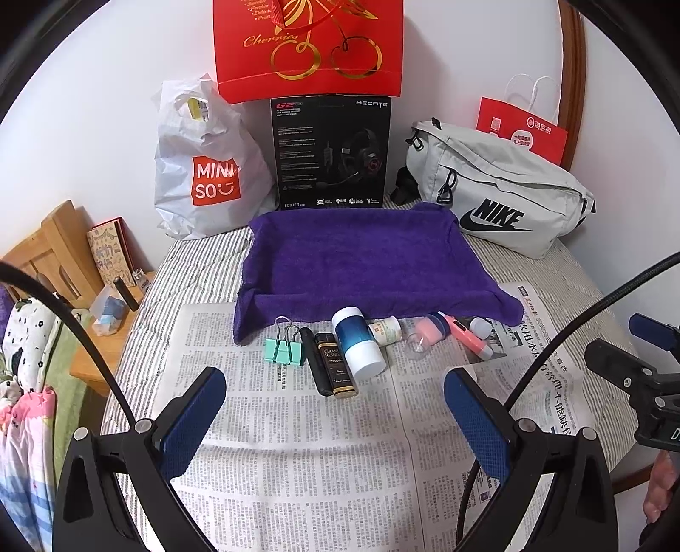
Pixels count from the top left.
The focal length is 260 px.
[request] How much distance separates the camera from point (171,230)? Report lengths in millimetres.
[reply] 430
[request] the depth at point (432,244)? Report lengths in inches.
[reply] 16.7
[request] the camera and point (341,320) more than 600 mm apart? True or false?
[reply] False
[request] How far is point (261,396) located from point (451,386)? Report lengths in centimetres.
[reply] 20.9
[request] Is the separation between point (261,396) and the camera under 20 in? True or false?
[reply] True
